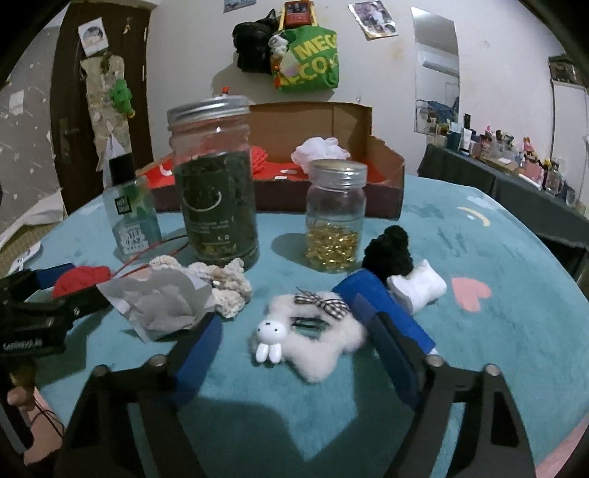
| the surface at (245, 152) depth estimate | 13.4 cm. |
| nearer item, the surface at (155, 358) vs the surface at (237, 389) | The surface at (155, 358). |
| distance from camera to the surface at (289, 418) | 8.3 cm. |
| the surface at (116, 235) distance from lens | 16.1 cm. |
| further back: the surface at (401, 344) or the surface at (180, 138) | The surface at (180, 138). |
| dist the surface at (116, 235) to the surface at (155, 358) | 16.0 cm. |
